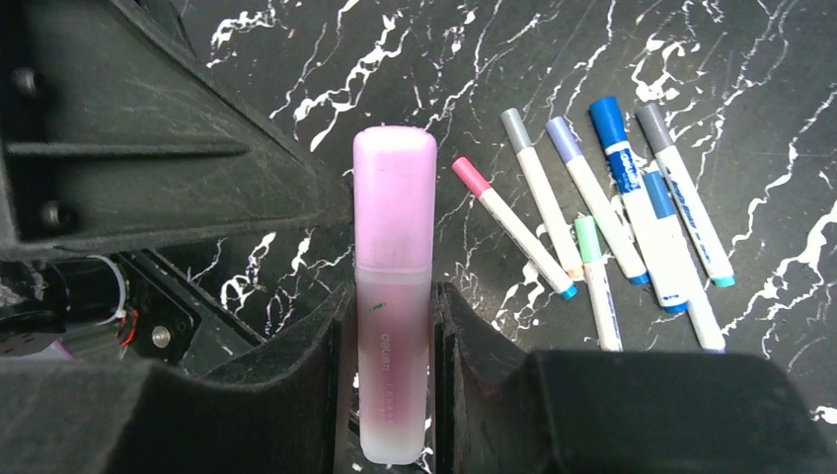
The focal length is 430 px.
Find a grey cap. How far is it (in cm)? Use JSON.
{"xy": [515, 128], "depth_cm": 29.4}
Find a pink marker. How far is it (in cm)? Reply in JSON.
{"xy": [527, 242], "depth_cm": 29.5}
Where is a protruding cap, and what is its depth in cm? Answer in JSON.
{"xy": [559, 132], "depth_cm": 28.5}
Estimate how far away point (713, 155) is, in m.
0.27
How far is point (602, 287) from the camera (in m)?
0.28
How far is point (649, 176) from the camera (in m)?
0.27
